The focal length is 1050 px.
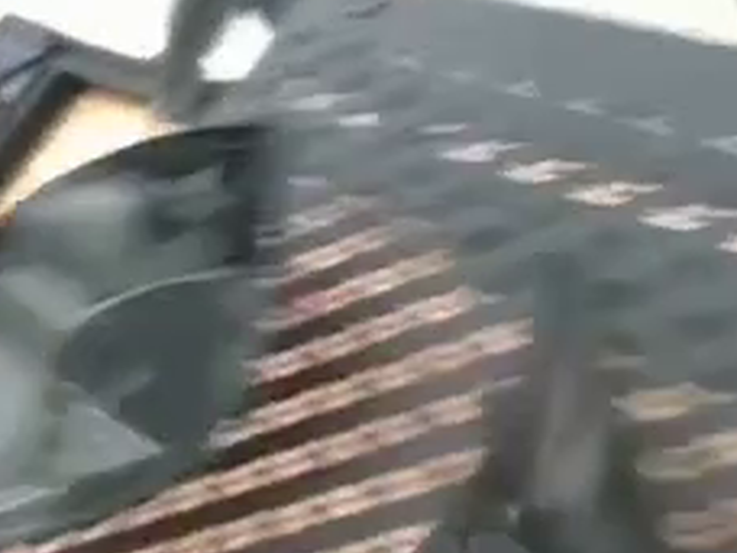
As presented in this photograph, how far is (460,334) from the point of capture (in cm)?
19.4

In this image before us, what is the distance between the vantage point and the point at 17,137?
542 millimetres

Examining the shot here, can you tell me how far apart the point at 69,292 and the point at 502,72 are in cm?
10.1

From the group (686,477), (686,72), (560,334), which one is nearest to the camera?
(686,477)

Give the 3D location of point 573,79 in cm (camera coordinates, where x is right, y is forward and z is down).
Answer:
(4.1, 21.8, -3.9)

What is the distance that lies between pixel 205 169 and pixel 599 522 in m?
0.10

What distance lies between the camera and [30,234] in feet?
0.71

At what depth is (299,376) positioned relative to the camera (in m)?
0.20

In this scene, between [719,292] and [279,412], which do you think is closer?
[719,292]

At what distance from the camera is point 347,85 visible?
0.815ft

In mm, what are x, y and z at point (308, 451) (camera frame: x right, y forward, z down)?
(-11, 195, 33)

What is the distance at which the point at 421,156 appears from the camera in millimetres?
225

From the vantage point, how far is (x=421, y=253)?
8.20 inches

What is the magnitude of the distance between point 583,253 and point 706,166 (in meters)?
0.03

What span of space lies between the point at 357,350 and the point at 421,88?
67mm

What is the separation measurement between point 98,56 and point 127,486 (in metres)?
0.38

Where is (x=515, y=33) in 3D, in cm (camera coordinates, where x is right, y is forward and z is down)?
(3.2, 23.3, -5.1)

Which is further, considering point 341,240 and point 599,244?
point 341,240

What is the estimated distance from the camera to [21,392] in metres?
0.20

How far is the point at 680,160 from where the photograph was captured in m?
0.20

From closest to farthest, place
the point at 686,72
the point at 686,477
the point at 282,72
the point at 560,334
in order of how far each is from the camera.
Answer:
the point at 686,477, the point at 560,334, the point at 686,72, the point at 282,72

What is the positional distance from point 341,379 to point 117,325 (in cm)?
4.6

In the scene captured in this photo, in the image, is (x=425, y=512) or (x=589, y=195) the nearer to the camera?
(x=425, y=512)
